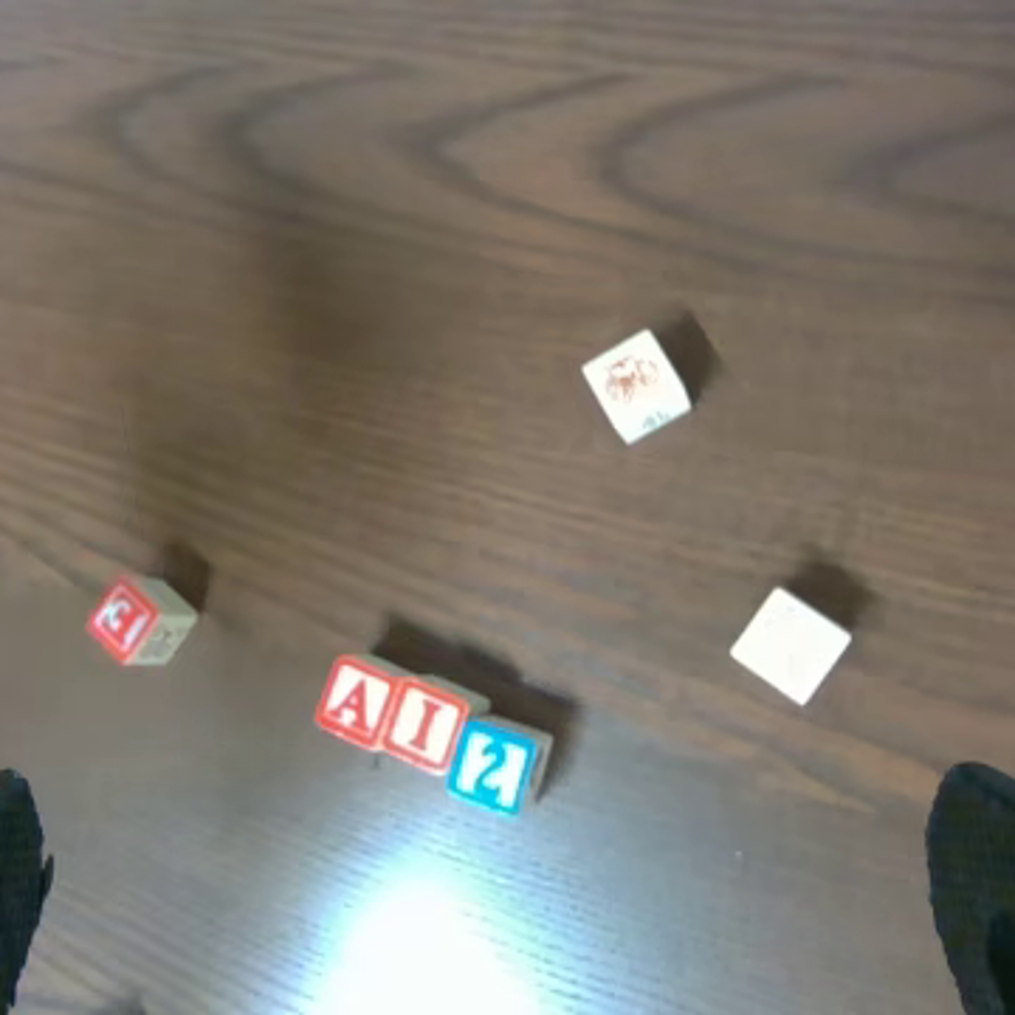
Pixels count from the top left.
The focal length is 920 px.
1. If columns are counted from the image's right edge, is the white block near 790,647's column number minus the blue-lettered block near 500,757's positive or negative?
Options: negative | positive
negative
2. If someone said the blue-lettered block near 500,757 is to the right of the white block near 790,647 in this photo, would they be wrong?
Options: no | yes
yes
